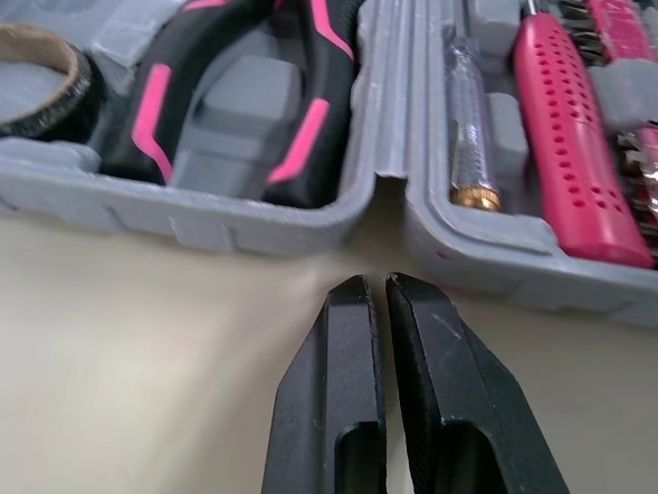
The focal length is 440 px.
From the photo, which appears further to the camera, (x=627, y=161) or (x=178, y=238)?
(x=627, y=161)

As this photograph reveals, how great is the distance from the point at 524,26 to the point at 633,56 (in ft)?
0.121

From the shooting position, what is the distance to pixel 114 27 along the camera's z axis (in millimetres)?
117

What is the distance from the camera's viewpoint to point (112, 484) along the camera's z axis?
7.6 cm

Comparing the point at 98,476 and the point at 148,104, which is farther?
the point at 148,104

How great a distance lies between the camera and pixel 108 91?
112mm

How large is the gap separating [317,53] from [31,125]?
0.232 ft

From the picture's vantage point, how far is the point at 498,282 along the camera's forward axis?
9.2cm

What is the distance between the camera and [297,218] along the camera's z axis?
8.6 cm

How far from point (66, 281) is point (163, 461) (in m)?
0.043

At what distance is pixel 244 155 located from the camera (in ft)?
0.367

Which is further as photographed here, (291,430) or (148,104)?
(148,104)

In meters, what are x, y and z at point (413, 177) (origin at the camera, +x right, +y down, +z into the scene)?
(0.019, -0.015, 0.094)

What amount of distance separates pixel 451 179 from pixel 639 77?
8.1 cm

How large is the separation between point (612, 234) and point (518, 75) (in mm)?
66

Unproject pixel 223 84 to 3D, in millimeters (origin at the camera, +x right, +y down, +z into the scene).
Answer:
(-28, -44, 119)

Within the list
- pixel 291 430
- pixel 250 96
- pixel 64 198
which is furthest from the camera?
pixel 250 96

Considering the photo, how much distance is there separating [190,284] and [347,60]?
0.240ft

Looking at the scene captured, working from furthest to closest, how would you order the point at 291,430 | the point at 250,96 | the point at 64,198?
the point at 250,96, the point at 64,198, the point at 291,430

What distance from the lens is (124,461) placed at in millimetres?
78

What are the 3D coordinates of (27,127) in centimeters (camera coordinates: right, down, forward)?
(-6.6, -2.6, 9.5)

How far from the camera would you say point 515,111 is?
125 mm

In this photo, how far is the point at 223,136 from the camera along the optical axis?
0.372 ft
